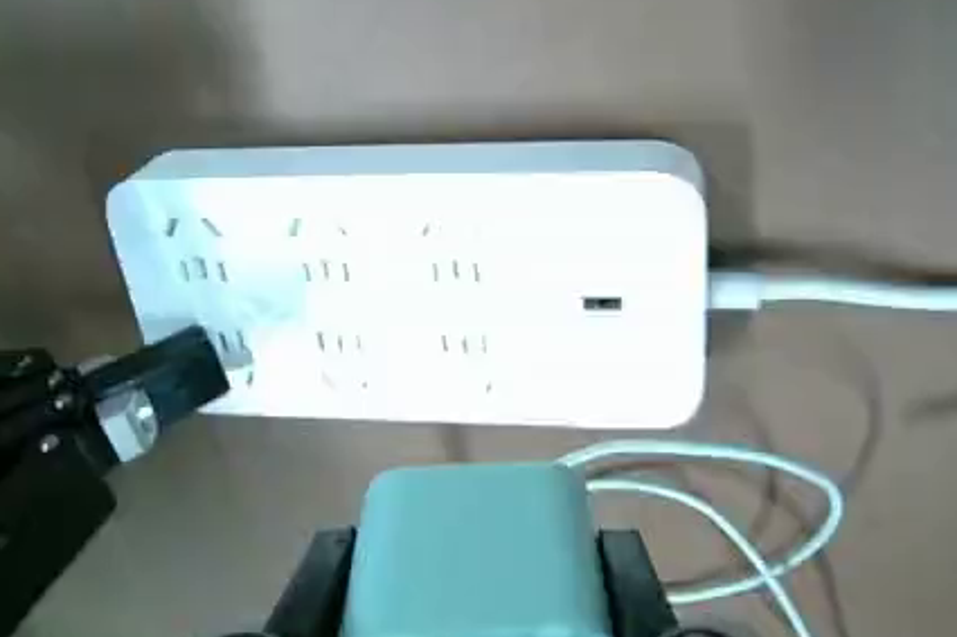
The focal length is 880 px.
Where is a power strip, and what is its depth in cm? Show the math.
Position in the image: (503, 282)
Edges: (127, 283), (705, 283)
Apparent size = 705 - 127 = 578 px
Actual size ~ 18.2 cm
Depth = focal length * actual size / apparent size = 880 * 18.2 / 578 = 27.7 cm
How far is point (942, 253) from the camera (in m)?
0.268
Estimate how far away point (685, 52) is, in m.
0.250
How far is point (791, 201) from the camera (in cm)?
26.7
